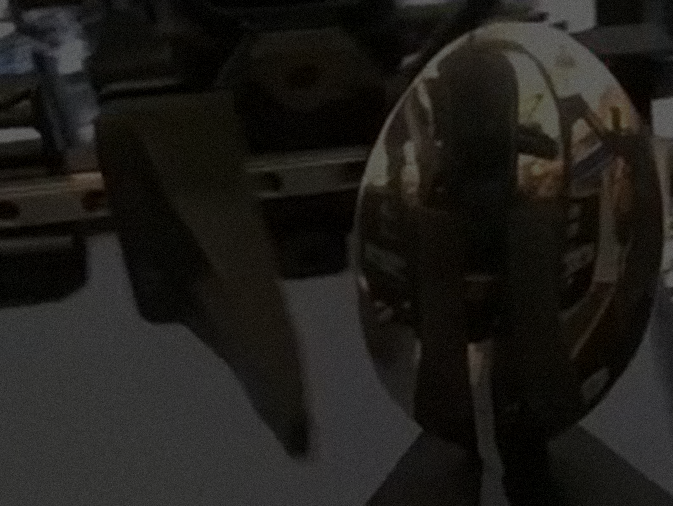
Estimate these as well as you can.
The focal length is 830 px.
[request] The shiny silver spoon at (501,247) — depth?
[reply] Approximately 8.7 centimeters.
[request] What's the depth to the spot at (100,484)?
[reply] Around 42.5 centimeters.
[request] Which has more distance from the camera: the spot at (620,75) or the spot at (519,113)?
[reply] It would be the spot at (620,75).
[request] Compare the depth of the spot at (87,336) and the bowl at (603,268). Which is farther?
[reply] The spot at (87,336), by depth.
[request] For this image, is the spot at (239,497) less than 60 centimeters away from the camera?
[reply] Yes
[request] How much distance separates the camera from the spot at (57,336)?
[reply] I'd say 56.2 centimeters.
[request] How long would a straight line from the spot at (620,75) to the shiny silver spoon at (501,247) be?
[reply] 12.6 centimeters or so.
